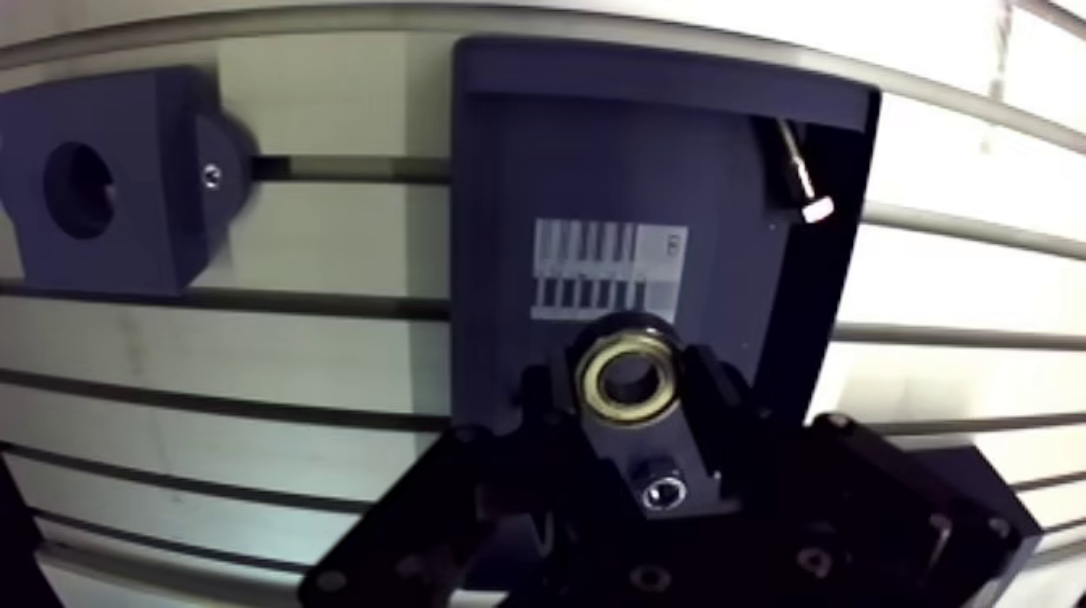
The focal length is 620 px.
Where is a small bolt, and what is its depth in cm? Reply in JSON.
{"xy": [797, 175], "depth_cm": 17.8}
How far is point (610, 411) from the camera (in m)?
0.174
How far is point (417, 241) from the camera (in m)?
0.206
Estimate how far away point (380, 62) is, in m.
0.179
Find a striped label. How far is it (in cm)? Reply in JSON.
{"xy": [610, 267], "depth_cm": 20.3}
